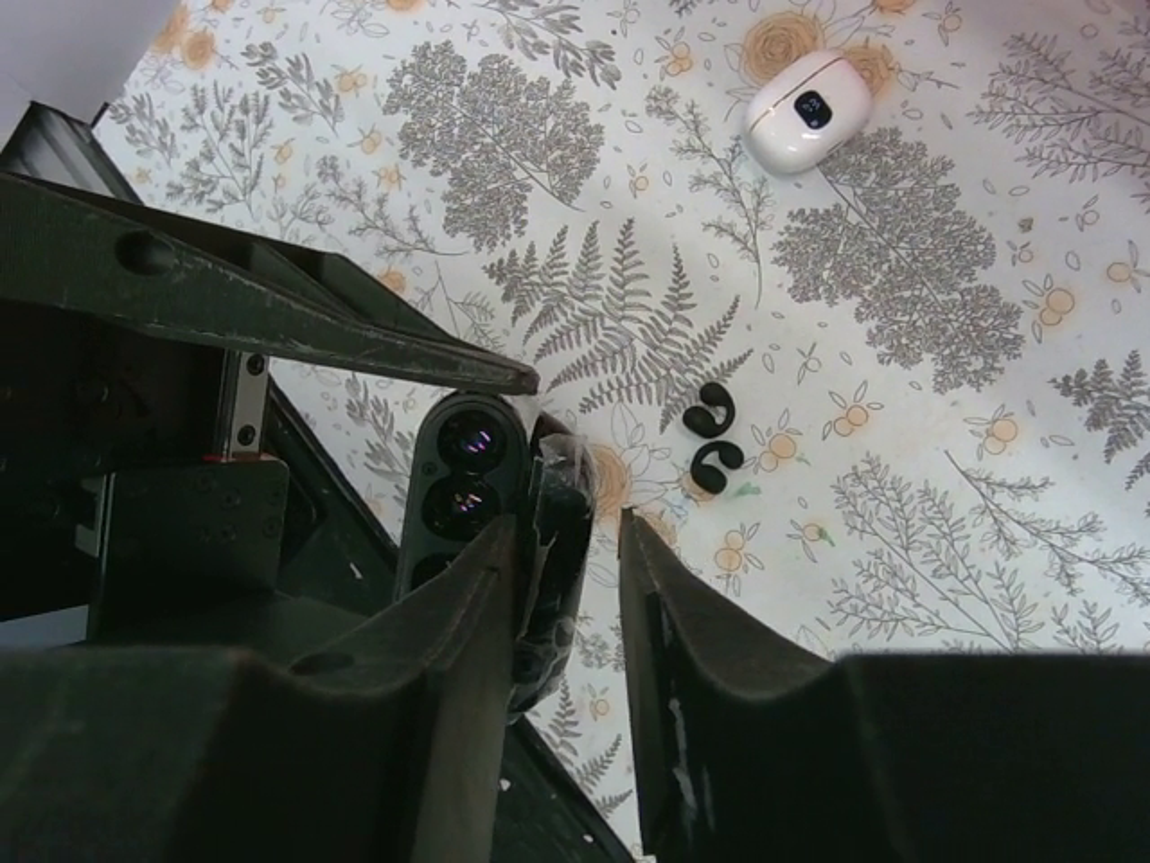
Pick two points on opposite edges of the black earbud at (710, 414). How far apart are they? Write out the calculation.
Physical size ≈ 2.7 cm
Opposite edges: (697, 435), (727, 390)
Size in pixels = √((727 - 697)² + (435 - 390)²) = 54 px
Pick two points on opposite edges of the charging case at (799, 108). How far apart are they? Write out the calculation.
Physical size ≈ 4.4 cm
Opposite edges: (774, 77), (832, 148)
Size in pixels = √((832 - 774)² + (148 - 77)²) = 92 px
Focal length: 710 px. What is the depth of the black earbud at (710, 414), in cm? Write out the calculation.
Distance from the camera = focal length × physical size / size in pixels = 710 × 2.7 / 54 = 35.5 cm
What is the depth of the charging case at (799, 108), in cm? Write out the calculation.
Distance from the camera = focal length × physical size / size in pixels = 710 × 4.4 / 92 = 34.0 cm
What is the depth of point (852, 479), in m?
0.33
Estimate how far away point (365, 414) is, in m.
0.43
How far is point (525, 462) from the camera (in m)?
0.14
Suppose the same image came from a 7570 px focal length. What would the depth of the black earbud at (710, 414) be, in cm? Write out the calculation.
Distance from the camera = focal length × physical size / size in pixels = 7570 × 2.7 / 54 = 378.5 cm
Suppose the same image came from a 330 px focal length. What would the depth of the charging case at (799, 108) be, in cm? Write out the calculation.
Distance from the camera = focal length × physical size / size in pixels = 330 × 4.4 / 92 = 15.8 cm
